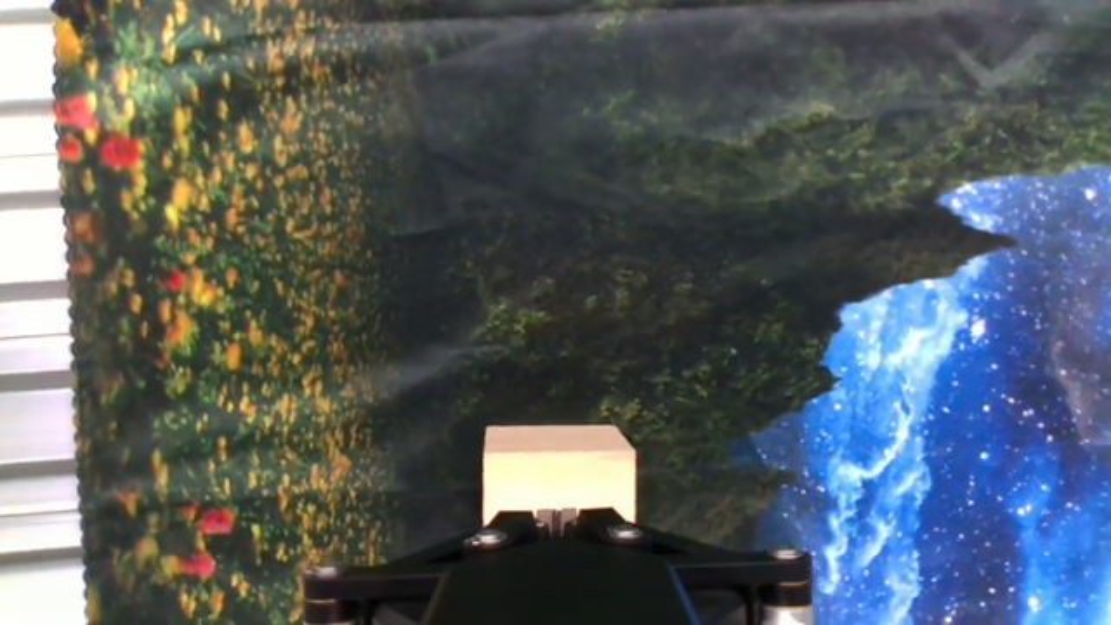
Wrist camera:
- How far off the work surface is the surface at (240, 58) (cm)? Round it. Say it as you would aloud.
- Zero centimetres.
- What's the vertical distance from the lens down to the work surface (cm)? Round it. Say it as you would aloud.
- Thirty-six centimetres.
